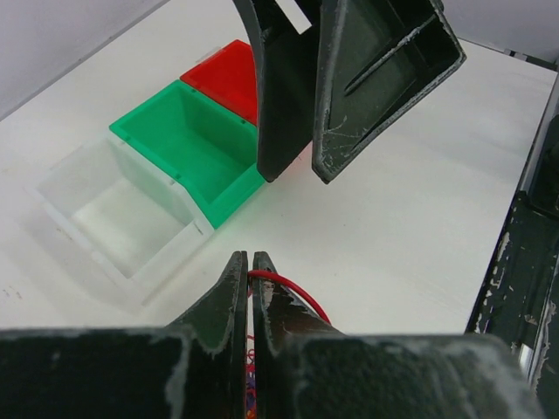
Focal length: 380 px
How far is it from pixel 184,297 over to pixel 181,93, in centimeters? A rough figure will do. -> roughly 27 centimeters
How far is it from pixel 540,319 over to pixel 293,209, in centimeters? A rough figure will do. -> roughly 31 centimeters
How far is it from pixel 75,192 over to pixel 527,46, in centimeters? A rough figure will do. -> roughly 84 centimeters
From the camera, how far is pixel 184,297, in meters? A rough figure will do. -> About 0.43 meters from the camera.
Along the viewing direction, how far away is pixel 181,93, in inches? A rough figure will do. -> 20 inches.
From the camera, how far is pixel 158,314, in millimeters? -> 414 millimeters or so.
